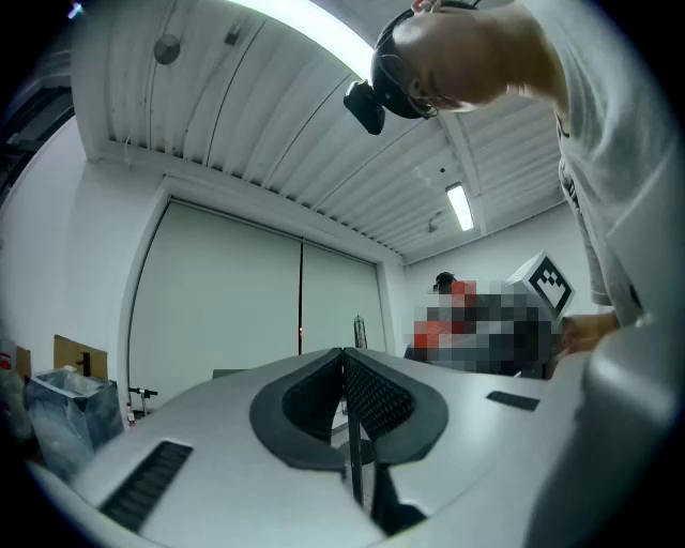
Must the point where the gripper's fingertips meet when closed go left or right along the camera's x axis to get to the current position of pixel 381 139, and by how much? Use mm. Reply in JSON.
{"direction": "right", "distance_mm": 362}

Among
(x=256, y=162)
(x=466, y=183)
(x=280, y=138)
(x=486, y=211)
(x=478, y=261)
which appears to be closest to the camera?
(x=280, y=138)

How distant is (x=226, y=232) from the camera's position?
156.9 centimetres

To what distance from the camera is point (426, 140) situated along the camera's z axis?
1.249 m

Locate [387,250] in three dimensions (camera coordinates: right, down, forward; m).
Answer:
(0.947, -0.479, 3.352)

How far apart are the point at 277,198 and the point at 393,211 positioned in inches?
64.15

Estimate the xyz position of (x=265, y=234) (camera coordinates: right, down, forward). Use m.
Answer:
(-0.983, -0.490, 1.911)

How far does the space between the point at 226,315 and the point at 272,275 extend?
2.234ft

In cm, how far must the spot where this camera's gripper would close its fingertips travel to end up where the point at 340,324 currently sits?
231.6

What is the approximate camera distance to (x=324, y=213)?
7.459 feet

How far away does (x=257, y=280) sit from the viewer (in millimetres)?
1704

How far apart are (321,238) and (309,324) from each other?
1233mm

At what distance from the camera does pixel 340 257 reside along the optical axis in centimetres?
270.7

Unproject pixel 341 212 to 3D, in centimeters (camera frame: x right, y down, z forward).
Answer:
(-2.2, -89.1, 226.9)

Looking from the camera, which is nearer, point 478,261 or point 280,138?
point 280,138

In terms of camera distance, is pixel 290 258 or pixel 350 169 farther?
pixel 290 258

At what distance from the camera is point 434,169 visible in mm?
1570

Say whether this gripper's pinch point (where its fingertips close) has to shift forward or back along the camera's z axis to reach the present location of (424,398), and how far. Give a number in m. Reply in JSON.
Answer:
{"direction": "back", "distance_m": 0.058}

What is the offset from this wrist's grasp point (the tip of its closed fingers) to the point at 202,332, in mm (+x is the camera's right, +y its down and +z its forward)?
(-1336, 505, 1084)

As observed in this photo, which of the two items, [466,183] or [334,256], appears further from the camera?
[334,256]

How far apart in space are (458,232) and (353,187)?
2.417 m

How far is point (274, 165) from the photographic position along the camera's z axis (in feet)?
4.786

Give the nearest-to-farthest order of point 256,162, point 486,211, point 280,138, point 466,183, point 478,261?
point 280,138 < point 256,162 < point 466,183 < point 486,211 < point 478,261

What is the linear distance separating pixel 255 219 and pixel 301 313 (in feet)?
4.246

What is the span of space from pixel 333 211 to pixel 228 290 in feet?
5.521

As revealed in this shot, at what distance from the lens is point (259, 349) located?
1.516 meters

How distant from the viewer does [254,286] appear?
5.456 ft
